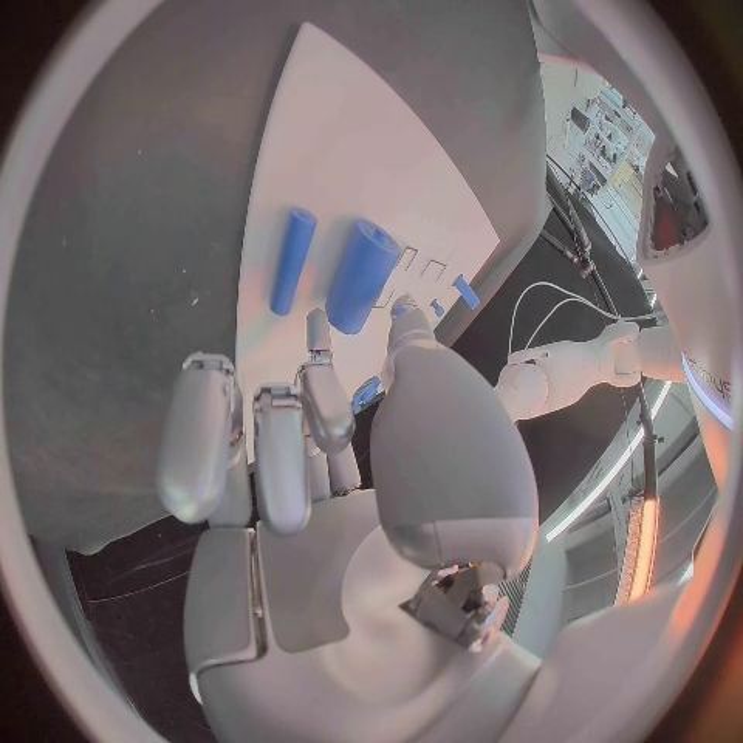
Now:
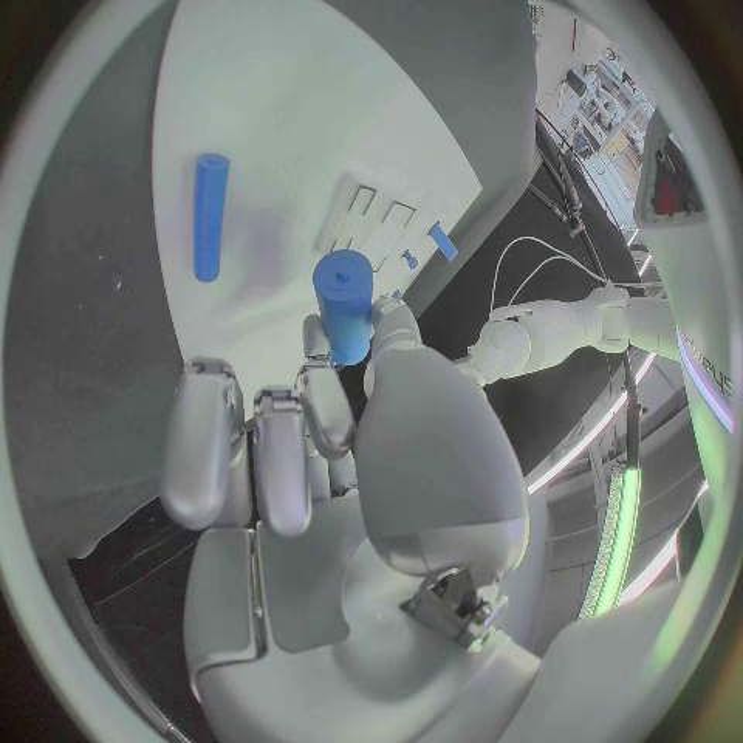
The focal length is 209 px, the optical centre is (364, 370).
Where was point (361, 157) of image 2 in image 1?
[407, 222]
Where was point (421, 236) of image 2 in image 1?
[448, 287]
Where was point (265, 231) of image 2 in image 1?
[328, 277]
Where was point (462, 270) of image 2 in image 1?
[480, 316]
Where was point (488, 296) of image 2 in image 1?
[506, 342]
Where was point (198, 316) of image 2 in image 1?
[261, 343]
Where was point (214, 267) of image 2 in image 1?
[288, 303]
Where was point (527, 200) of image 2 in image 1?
[539, 246]
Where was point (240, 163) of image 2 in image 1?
[320, 219]
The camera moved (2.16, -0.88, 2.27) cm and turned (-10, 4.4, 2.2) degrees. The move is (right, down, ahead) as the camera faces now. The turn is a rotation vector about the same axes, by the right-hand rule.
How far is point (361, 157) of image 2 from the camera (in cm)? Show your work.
In image 1: (407, 222)
Lens distortion: too large to triangulate
Depth by eye ≈ 11.0 cm
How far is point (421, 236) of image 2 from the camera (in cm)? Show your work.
In image 1: (448, 287)
Lens distortion: too large to triangulate
Depth by eye ≈ 25.0 cm
